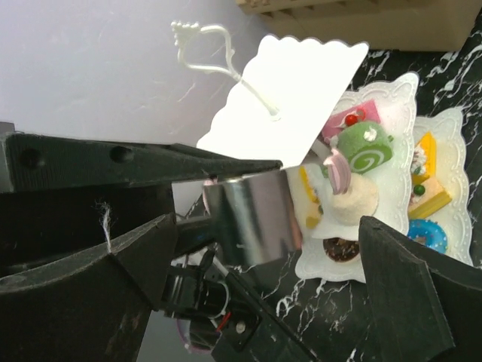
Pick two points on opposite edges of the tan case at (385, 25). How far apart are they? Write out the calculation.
Physical size: about 39.6 cm
Opposite edges: (268, 25), (473, 25)
Size in the image = 473 - 268 = 205 px
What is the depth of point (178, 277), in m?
0.497
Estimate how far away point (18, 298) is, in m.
0.060
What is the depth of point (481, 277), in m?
0.076
